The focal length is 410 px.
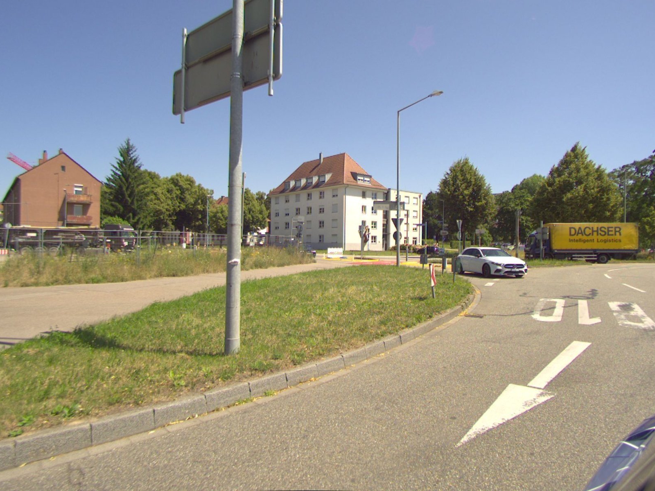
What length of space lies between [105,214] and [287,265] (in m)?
43.0

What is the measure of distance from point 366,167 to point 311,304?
69.8 metres

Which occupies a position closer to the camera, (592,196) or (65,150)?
(592,196)

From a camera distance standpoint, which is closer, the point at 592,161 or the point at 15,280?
the point at 15,280

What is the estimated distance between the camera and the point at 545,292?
12.6 metres

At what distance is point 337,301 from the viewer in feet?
33.3

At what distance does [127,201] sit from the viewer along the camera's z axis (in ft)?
224

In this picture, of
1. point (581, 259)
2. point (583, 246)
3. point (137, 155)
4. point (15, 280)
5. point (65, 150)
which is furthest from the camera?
point (137, 155)

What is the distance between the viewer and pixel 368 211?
7486 cm

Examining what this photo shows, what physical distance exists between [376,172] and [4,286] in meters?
68.0

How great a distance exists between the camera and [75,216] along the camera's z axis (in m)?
53.4

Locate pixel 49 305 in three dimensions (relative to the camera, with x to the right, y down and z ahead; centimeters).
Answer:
(-678, 141, 959)

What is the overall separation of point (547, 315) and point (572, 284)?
23.7 feet

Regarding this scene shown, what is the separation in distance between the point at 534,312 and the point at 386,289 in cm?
429

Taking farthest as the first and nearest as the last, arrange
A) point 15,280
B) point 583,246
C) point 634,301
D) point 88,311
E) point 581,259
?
point 583,246, point 581,259, point 15,280, point 634,301, point 88,311

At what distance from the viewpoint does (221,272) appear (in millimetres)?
19427

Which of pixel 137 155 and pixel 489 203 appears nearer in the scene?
pixel 489 203

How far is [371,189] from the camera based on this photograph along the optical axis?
7645 centimetres

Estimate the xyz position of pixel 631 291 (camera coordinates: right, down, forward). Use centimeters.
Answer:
(912, 134, 1271)

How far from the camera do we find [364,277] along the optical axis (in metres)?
17.0

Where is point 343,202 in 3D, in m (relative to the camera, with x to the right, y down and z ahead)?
(2.78, -7.51, 73.65)

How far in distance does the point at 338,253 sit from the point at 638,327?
3636 cm

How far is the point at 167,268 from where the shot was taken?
1716 centimetres
